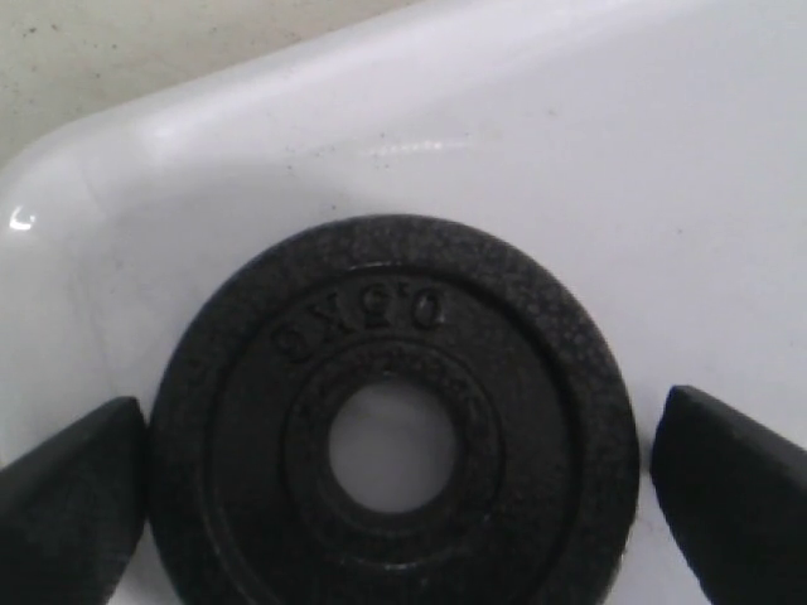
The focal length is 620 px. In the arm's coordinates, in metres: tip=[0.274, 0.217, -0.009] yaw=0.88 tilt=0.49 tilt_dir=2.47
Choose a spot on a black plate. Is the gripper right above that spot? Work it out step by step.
Black plate: at (392, 441)
Going straight down, the gripper lands at: (409, 450)
Offset right in the image ≈ -0.003 m
Offset up in the image ≈ 0.001 m
Image right, in the arm's axes = (cos(yaw), sin(yaw)) = (cos(0.88), sin(0.88)) = (0.637, 0.771)
Image up, in the arm's axes = (-sin(yaw), cos(yaw)) = (-0.771, 0.637)
Move = offset right * image right + offset up * image up = -0.003 * (0.637, 0.771) + 0.001 * (-0.771, 0.637) = (-0.003, -0.002) m
New position = tip + move = (0.274, 0.217) + (-0.003, -0.002) = (0.271, 0.215) m
Length of the move = sqrt((-0.003)^2 + (-0.002)^2) = 0.004 m
Lined up (within 0.02 m)? 0.004 < 0.02, so yes
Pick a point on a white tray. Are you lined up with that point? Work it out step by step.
White tray: at (568, 165)
Going straight down, the gripper lands at: (409, 450)
Offset right in the image ≈ 0.032 m
Offset up in the image ≈ 0.059 m
Image right, in the arm's axes = (cos(yaw), sin(yaw)) = (cos(0.88), sin(0.88)) = (0.637, 0.771)
Image up, in the arm's axes = (-sin(yaw), cos(yaw)) = (-0.771, 0.637)
Move = offset right * image right + offset up * image up = 0.032 * (0.637, 0.771) + 0.059 * (-0.771, 0.637) = (-0.025, 0.062) m
New position = tip + move = (0.274, 0.217) + (-0.025, 0.062) = (0.249, 0.279) m
Length of the move = sqrt((-0.025)^2 + 0.062^2) = 0.067 m
Lined up (within 0.02 m)? 0.067 >= 0.02, so no
